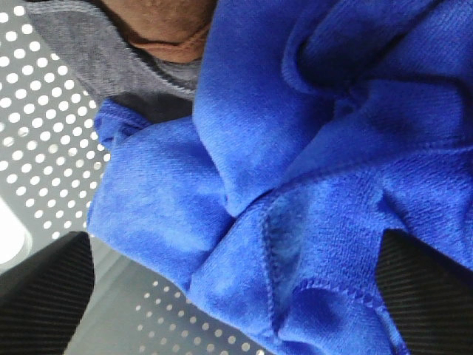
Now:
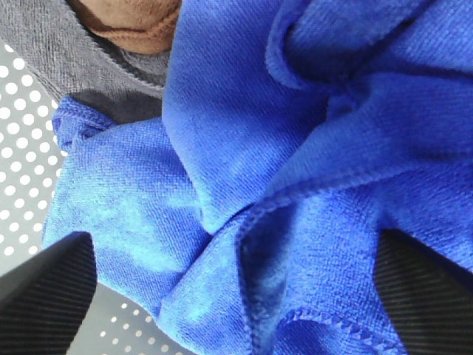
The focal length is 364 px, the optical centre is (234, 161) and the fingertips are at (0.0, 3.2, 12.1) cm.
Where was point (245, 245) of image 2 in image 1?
[266, 222]
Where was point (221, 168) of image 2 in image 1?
[243, 160]
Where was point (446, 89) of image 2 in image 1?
[430, 93]
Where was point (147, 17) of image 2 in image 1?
[180, 32]
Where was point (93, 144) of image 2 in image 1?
[134, 141]
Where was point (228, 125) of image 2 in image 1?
[250, 124]
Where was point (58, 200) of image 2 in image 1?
[104, 189]
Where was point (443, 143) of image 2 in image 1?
[428, 137]
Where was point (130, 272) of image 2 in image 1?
[163, 252]
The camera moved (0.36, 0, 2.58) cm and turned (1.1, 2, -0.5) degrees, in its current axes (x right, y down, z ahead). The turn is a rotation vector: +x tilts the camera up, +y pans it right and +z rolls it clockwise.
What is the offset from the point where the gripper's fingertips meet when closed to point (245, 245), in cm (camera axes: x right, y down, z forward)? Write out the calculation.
Match in image 1: (266, 222)
Lens distortion: small
With the camera's turn undone = (266, 222) rotated by (-1.1, -2, 0.5) degrees = (253, 229)
Disparity in y = 229 - 245 = -16 px
Pixels from centre = 229 - 161 = 68 px
Depth = (focal length * move down - pixels from centre * move ahead) / disparity = (364 * 0 - 68 * 2.58) / (-16) = (0 - 175.44) / (-16) = -175.44 / (-16) = 11.0 cm
Right of the camera = (x - centre x) * depth / focal length = (245 - 234) * 11.0 / 364 = 0.3 cm
Down from the camera = (y - centre y) * depth / focal length = (245 - 161) * 11.0 / 364 = 2.5 cm
From the fingertips = (right, down, depth) - fingertips = (0.3, 2.5, 11.0) - (0.0, 3.2, 12.1) = (0.3, -0.7, -1.1) cm
If I closed now, would that point be between the fingertips? maybe
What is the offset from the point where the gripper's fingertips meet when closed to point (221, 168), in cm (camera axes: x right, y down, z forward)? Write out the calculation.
Match in image 1: (243, 160)
Lens distortion: small
With the camera's turn undone = (243, 160) rotated by (-1.1, -2, 0.5) degrees = (230, 167)
Disparity in x = 230 - 221 = 9 px, too small to triangulate
Depth ~ 14.1 cm
Right of the camera = (x - centre x) * depth / focal length = (221 - 234) * 14.1 / 364 = -0.5 cm
Down from the camera = (y - centre y) * depth / focal length = (168 - 161) * 14.1 / 364 = 0.3 cm
From the fingertips = (right, down, depth) - fingertips = (-0.5, 0.3, 14.1) - (0.0, 3.2, 12.1) = (-0.5, -2.9, 2.0) cm
If I closed now, would that point be between the fingertips? no
